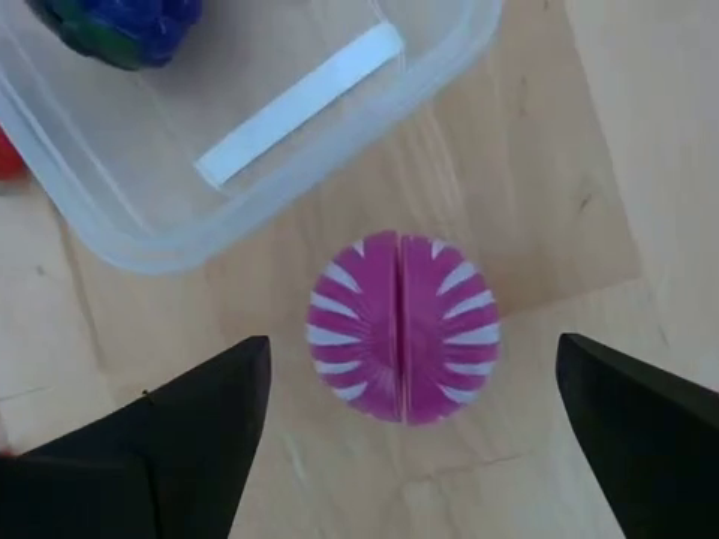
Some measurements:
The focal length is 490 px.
Question: For this image, determine the depth of the point at (403,473). (Unit: millimeters) Answer in a sentence.
Answer: Along the camera's viewing axis, the point at (403,473) is 163 mm out.

Question: Can you tell how far the point at (390,74) is from the camera, in millimeters? Answer in a sentence.
Answer: The distance from the camera to the point at (390,74) is 160 mm.

Question: Work out how far the purple-and-white striped fruit at (402,328) is from the camera's viewpoint. (Unit: millimeters) Answer in a sentence.
Answer: Measured from the camera, the purple-and-white striped fruit at (402,328) is 122 mm away.

Question: I need to know: is the point at (2,439) over 400 mm from the camera? (Y/N)
Answer: N.

Question: nearer the camera? the point at (361,399) or the point at (412,45)
Answer in a sentence.
Answer: Between the point at (361,399) and the point at (412,45), the lens is nearest to the point at (361,399).

